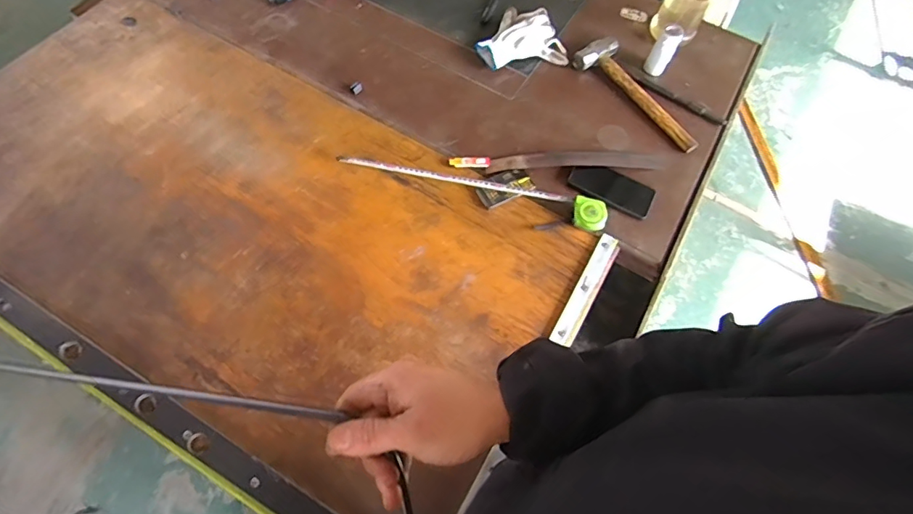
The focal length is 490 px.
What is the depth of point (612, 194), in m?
0.907
